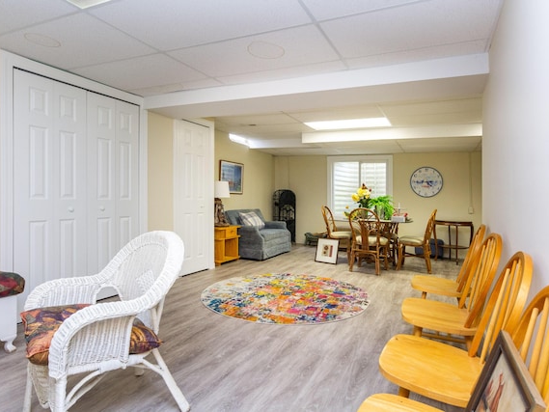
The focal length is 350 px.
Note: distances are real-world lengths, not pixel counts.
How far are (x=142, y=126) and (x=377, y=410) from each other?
12.9 ft

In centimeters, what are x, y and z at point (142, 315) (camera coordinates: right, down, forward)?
(-75, 63, 203)

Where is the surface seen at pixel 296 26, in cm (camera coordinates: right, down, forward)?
(15, -121, 239)

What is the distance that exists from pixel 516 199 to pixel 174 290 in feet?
11.5

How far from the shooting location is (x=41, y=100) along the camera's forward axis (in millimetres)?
3153

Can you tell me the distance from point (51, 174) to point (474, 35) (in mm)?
3620

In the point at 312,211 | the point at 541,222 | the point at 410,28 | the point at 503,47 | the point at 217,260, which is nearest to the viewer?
the point at 541,222

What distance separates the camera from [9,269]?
9.71 ft

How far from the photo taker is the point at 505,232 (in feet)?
6.23

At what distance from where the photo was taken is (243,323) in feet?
10.1

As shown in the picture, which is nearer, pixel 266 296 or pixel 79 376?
pixel 79 376

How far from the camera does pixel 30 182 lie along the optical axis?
3.09 m

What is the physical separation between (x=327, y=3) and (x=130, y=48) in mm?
1632

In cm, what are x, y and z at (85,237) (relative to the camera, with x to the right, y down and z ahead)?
(-190, 32, 360)

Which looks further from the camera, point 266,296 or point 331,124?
point 331,124

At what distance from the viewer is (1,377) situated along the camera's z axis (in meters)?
2.16

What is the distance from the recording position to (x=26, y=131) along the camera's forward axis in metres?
3.05

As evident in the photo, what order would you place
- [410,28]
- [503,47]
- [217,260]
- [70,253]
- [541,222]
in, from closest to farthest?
[541,222] → [503,47] → [410,28] → [70,253] → [217,260]

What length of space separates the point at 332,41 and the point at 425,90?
3.60 feet

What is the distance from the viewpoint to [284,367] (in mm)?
2304

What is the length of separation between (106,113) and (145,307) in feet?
9.22

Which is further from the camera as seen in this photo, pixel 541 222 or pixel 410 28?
pixel 410 28

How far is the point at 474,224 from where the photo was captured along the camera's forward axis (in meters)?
6.87
